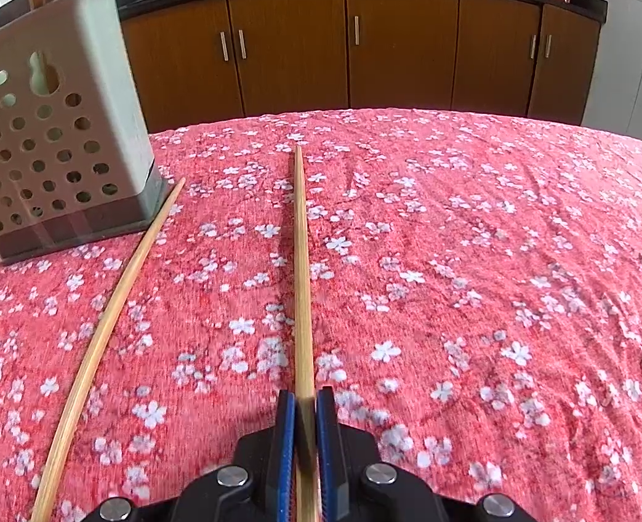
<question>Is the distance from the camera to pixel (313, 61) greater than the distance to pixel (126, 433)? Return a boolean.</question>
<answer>True</answer>
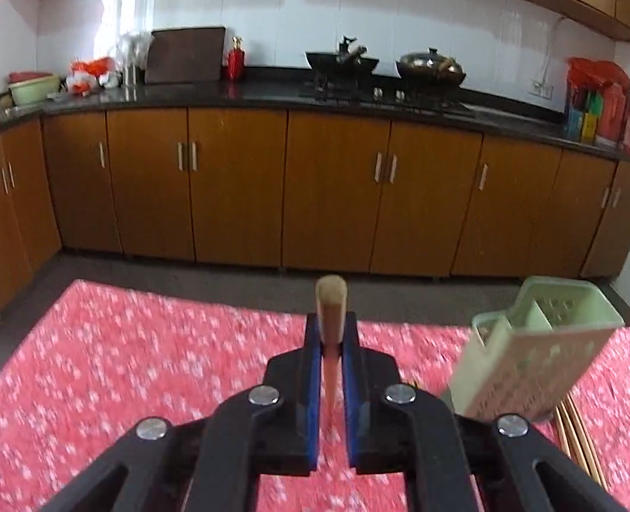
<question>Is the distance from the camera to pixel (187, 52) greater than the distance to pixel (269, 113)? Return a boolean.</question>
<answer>True</answer>
